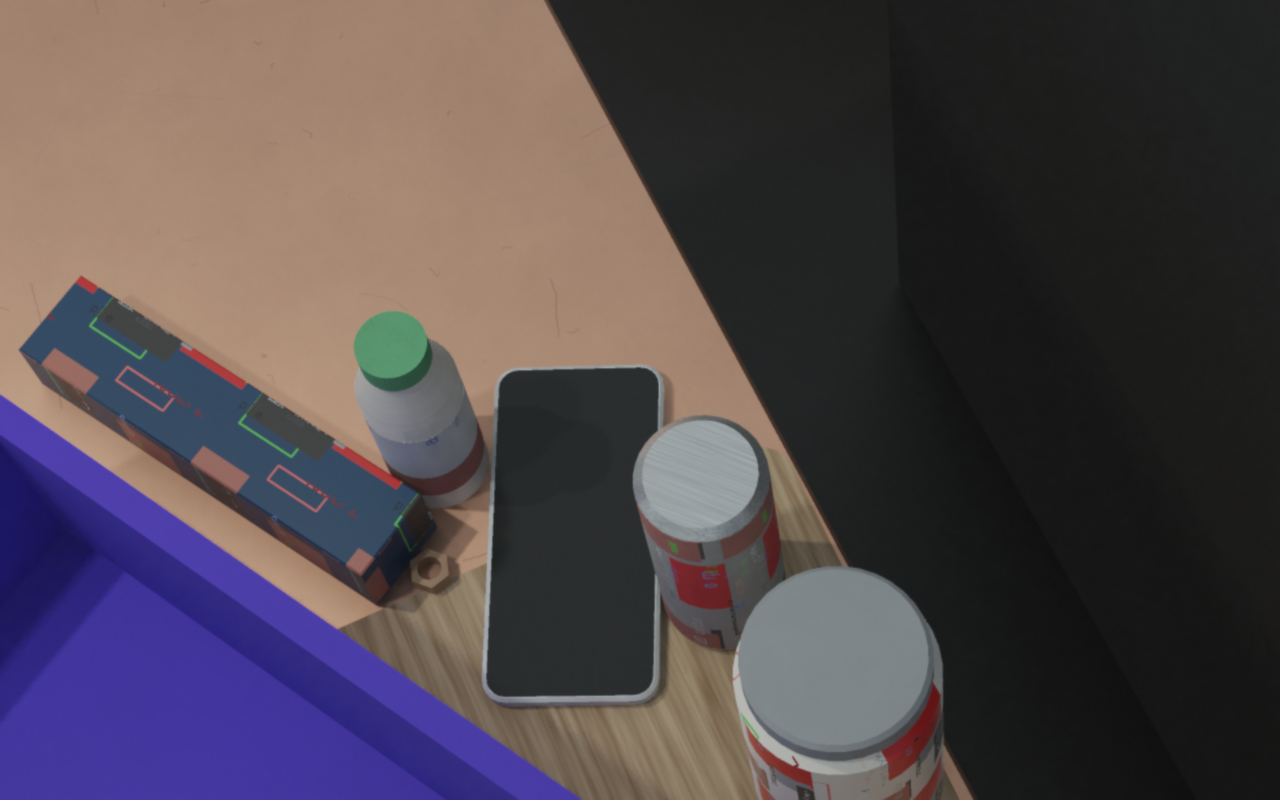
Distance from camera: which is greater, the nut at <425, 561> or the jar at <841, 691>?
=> the nut
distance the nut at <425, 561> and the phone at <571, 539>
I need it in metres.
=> 0.06 m
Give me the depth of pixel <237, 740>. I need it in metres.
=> 1.22 m
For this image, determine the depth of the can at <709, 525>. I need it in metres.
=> 1.10 m
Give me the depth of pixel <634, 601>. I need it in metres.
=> 1.22 m
